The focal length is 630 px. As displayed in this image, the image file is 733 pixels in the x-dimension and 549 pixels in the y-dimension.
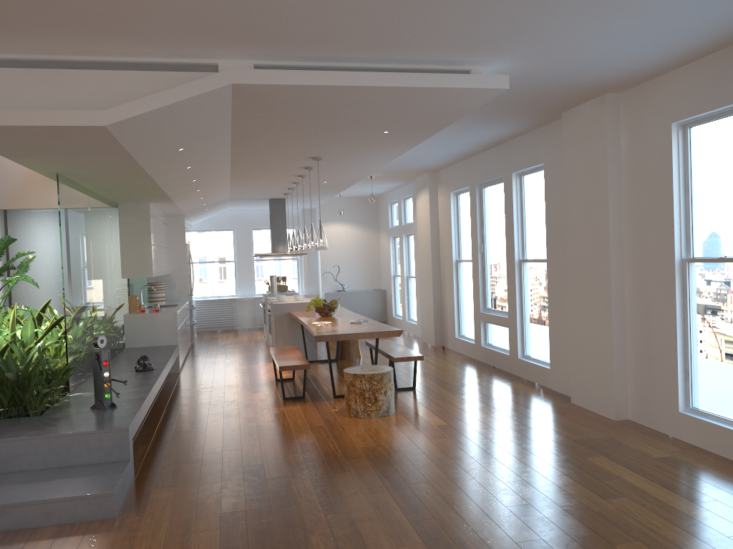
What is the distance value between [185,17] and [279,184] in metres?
5.79

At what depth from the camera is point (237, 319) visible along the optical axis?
13509 mm

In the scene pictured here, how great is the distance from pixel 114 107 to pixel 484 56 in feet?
7.55

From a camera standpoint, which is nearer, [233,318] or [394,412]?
[394,412]

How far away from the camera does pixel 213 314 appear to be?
532 inches

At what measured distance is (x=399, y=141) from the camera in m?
6.03

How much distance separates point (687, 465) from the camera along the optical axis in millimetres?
4140

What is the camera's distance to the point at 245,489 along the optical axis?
403 cm

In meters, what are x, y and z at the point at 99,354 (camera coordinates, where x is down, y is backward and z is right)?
(0.60, -4.79, -2.02)

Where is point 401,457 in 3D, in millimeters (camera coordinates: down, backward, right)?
(1310, -4546, 254)

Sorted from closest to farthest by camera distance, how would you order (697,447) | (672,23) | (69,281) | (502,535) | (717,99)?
(502,535), (672,23), (717,99), (697,447), (69,281)

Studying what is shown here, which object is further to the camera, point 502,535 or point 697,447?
point 697,447

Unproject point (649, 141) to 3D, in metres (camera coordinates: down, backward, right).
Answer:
(-1.02, -4.88, 2.18)

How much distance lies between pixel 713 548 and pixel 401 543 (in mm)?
1479

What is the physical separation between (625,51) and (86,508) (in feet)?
14.2

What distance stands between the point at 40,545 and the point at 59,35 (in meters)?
2.72

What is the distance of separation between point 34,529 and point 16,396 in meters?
1.41

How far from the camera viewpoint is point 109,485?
376 cm

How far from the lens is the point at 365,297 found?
1322 centimetres

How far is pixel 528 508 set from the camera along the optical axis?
355 centimetres

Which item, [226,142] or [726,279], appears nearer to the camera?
[726,279]

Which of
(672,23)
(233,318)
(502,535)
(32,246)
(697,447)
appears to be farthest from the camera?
(233,318)

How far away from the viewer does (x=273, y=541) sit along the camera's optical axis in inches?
129
